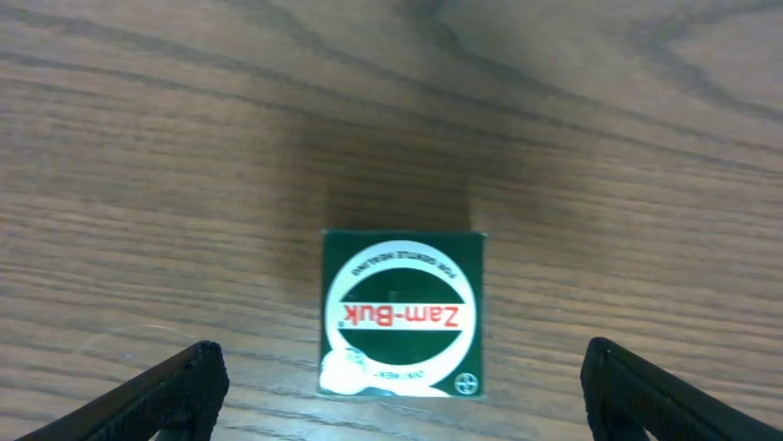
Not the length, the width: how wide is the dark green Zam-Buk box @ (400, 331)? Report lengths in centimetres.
About 5.9 cm
